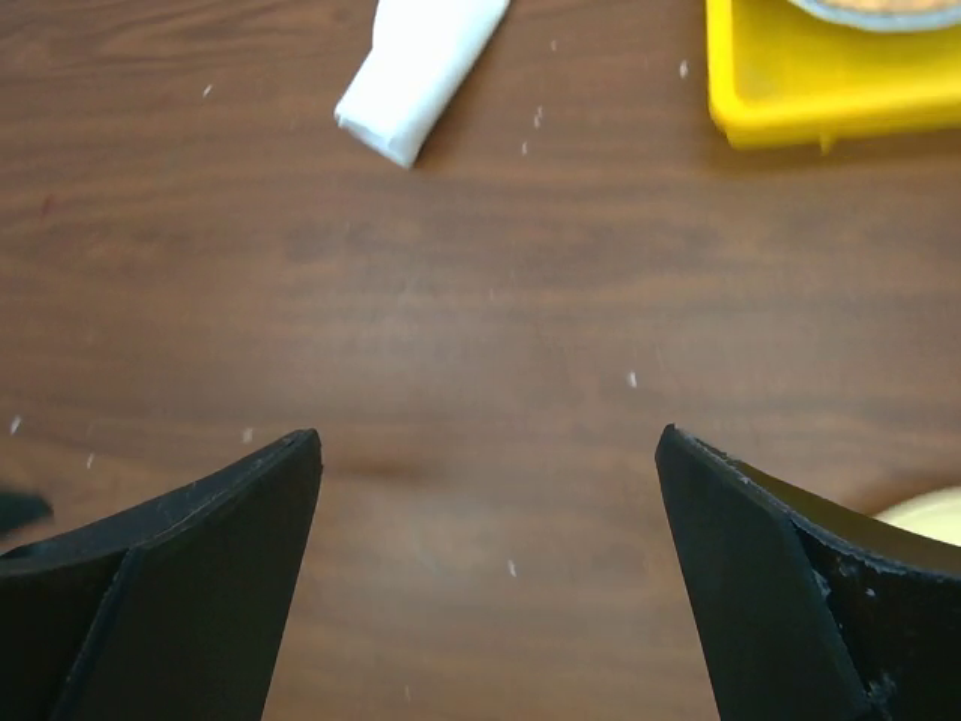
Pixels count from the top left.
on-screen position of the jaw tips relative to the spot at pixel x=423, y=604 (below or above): above
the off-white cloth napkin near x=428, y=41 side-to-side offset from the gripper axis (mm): 40 left
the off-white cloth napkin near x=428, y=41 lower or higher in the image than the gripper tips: higher
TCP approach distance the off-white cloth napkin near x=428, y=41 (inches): 12.6
